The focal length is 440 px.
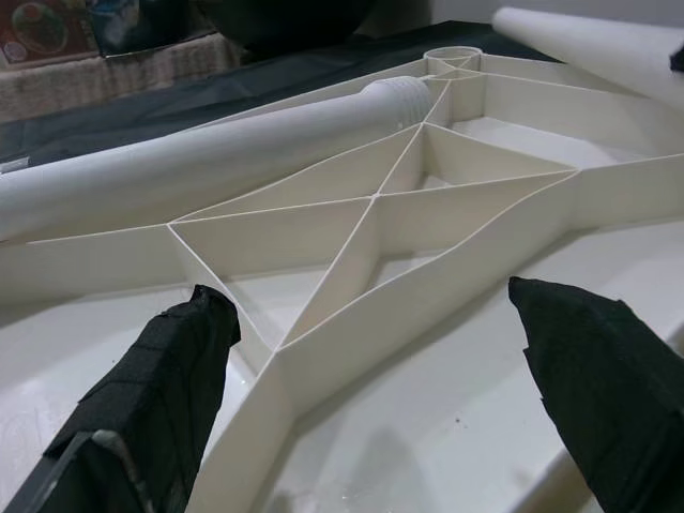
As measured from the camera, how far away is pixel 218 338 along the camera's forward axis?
92 mm

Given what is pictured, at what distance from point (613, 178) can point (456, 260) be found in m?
0.10

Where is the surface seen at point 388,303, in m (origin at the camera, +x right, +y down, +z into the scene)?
(0.017, 0.017, 0.154)

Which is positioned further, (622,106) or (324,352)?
(622,106)

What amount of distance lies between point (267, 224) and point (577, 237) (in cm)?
14.5

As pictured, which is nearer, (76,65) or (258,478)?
(258,478)

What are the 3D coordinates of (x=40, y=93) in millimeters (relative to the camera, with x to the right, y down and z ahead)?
(-575, -310, 827)

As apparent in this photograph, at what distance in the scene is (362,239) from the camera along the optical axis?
192mm

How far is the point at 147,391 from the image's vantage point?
0.06m

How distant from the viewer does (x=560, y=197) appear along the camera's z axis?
0.643 ft

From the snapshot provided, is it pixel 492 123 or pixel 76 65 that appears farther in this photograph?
pixel 76 65

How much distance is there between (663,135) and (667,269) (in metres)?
0.13

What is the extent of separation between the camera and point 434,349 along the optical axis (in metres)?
0.16

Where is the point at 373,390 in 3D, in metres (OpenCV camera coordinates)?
(0.011, 0.045, 0.147)

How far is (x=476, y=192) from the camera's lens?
8.03 inches

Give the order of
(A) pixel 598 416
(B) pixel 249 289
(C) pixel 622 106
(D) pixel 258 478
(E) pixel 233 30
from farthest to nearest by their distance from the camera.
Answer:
(E) pixel 233 30, (C) pixel 622 106, (B) pixel 249 289, (D) pixel 258 478, (A) pixel 598 416

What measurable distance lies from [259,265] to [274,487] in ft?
0.35

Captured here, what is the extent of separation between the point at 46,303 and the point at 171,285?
0.06 meters

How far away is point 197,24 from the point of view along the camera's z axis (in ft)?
3.10

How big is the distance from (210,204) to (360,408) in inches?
5.96

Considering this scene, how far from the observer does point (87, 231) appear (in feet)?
0.71

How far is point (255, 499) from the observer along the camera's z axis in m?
0.12

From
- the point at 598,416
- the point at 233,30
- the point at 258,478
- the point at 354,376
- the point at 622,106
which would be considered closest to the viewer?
the point at 598,416
